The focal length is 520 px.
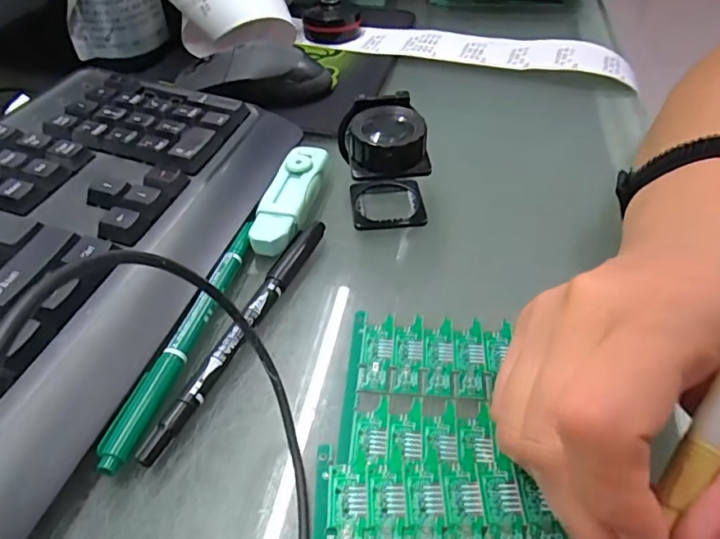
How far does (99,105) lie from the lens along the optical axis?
0.315 metres

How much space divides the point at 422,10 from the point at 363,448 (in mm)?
485

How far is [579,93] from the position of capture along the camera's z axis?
398 mm

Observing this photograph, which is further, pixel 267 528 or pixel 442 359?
pixel 442 359

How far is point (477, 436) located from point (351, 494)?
52 millimetres

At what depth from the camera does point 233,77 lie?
366mm

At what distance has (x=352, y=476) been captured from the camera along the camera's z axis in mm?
184

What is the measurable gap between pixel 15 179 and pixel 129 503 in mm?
172

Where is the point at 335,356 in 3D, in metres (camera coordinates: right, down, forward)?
(-0.011, 0.038, 0.227)

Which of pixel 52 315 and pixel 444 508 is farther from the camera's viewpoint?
pixel 52 315

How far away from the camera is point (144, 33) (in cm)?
42.7

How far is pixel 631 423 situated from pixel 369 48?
0.412 metres

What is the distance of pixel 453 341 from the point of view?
0.228m

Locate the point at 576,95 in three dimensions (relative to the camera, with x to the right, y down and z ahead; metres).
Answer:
(0.165, -0.133, 0.399)

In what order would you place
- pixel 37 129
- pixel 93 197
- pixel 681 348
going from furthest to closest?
pixel 37 129, pixel 93 197, pixel 681 348

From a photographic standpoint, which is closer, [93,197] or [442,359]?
[442,359]

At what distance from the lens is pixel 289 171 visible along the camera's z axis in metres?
0.298

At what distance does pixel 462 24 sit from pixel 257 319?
1.424ft

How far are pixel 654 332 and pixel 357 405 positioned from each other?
11.2cm

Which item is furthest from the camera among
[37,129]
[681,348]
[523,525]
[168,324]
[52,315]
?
[37,129]

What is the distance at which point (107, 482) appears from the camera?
0.614 ft

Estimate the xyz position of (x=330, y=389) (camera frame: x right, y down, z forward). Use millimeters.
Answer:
(-12, 49, 213)

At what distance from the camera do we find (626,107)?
38.8cm
